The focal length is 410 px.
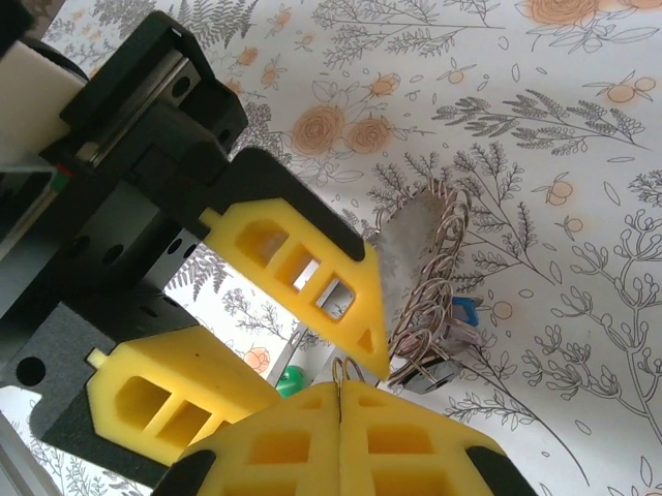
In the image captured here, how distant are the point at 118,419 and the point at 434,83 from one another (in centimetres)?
24.9

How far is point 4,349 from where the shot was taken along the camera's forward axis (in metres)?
0.089

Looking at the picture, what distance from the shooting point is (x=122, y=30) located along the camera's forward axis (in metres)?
0.456

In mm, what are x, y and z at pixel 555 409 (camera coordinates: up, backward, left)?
(-72, -178, -99)

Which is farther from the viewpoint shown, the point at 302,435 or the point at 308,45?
the point at 308,45

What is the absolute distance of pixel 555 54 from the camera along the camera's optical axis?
231 millimetres

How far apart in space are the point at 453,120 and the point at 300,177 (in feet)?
0.348

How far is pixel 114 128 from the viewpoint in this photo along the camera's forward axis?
9.6cm

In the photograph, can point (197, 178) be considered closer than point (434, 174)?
Yes

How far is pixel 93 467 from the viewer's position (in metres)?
0.276

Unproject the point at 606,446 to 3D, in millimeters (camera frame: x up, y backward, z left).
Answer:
(-83, -167, -114)

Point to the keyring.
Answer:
(339, 374)

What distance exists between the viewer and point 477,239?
21.7 cm

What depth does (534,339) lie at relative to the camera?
19.1 cm

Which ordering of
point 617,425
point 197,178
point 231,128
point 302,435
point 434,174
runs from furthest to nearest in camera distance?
1. point 434,174
2. point 617,425
3. point 231,128
4. point 197,178
5. point 302,435

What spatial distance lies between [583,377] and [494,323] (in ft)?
0.142

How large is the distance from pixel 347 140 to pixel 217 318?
14.9cm

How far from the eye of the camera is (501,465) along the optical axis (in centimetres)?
5.8
